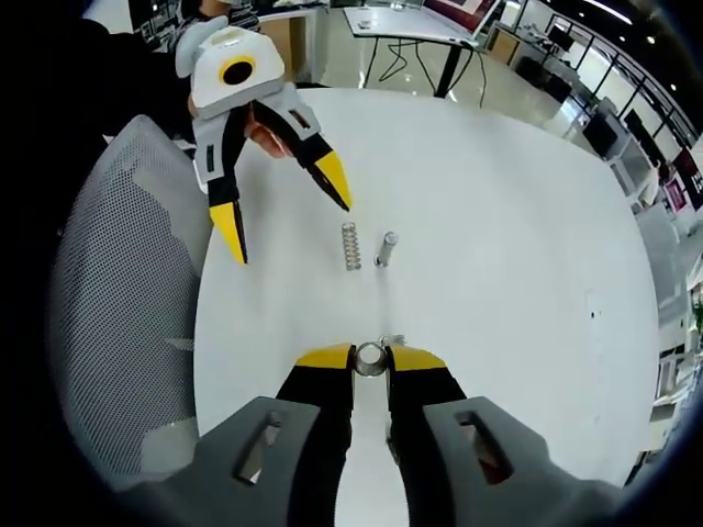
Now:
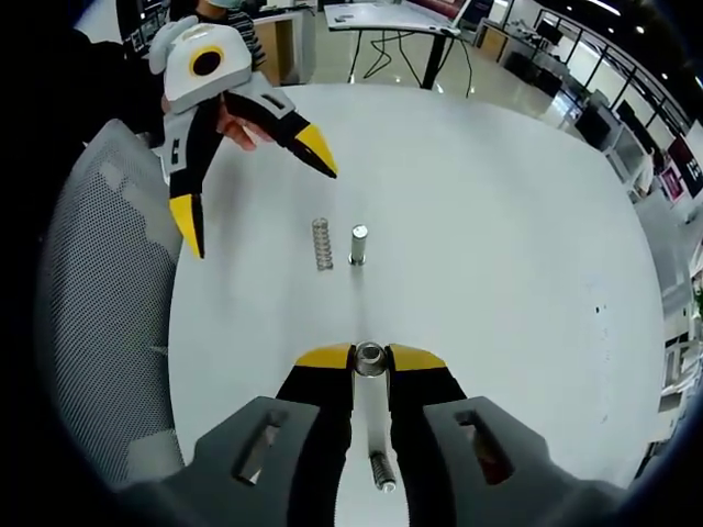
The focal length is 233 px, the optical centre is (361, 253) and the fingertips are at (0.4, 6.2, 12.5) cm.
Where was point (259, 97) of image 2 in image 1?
[287, 112]
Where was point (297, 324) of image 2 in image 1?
[324, 320]
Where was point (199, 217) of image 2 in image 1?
[240, 224]
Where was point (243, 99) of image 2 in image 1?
[271, 112]
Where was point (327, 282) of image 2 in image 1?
[353, 282]
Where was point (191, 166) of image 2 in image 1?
[227, 172]
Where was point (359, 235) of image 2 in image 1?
[391, 241]
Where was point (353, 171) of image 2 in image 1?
[368, 180]
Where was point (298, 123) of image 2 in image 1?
[320, 148]
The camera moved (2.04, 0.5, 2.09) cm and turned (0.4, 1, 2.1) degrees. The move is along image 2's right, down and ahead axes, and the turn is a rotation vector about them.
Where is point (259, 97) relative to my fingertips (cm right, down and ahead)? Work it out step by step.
Match in image 1: (287, 112)
Lens distortion: too large to triangulate
Depth ≈ 14.6 cm
Right of the camera ≈ -8.3 cm
Down from the camera ≈ -12.8 cm
From the fingertips = (right, down, depth) − fingertips = (-8.3, -12.8, 14.6) − (0.4, 6.2, 12.5) = (-8.7, -19.0, 2.1) cm
Between the fingers? no
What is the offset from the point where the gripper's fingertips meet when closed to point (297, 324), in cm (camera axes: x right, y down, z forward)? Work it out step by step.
Match in image 1: (324, 320)
Lens distortion: too large to triangulate
Depth ≈ 19.7 cm
Right of the camera ≈ -5.8 cm
Down from the camera ≈ 6.4 cm
From the fingertips = (right, down, depth) − fingertips = (-5.8, 6.4, 19.7) − (0.4, 6.2, 12.5) = (-6.2, 0.2, 7.2) cm
Between the fingers? no
